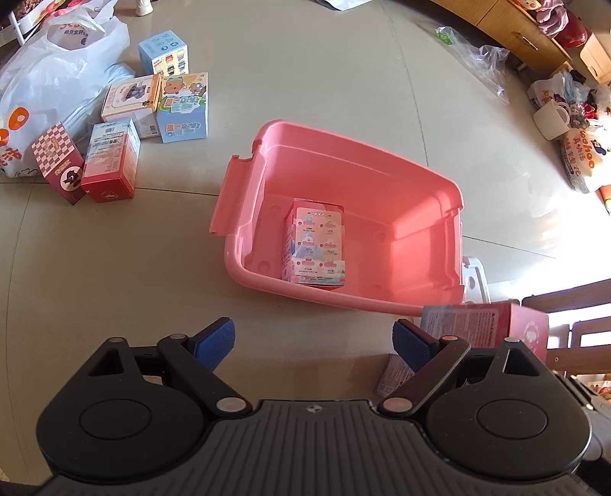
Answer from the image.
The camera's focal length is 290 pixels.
Input: Which lies at the greater depth: pixel (223, 221) or pixel (372, 175)? Use a full sentence.
Output: In this photo, of pixel (223, 221) and pixel (372, 175), the more distant one is pixel (372, 175).
Input: Please tell me the depth of pixel (314, 118) as seen from the camera. In centimetres, please. Tell me briefly.
Output: The depth at pixel (314, 118) is 49.9 centimeters.
Input: Now find how far pixel (533, 361) is from pixel (232, 27). In centimetres, please. Use a full sentence.
Output: The vector from pixel (232, 27) to pixel (533, 361) has a length of 79.1 centimeters.
Input: Who's farther from the camera here, pixel (533, 361) or pixel (371, 60)? Use a full sentence.
Output: Ranking pixel (533, 361) and pixel (371, 60) by depth, the farther comes out as pixel (371, 60).
Input: From where this photo was taken, how far away is pixel (232, 27) in centimetres? Tell me briefly.
Output: The distance between the lens and pixel (232, 27) is 51.4 centimeters.
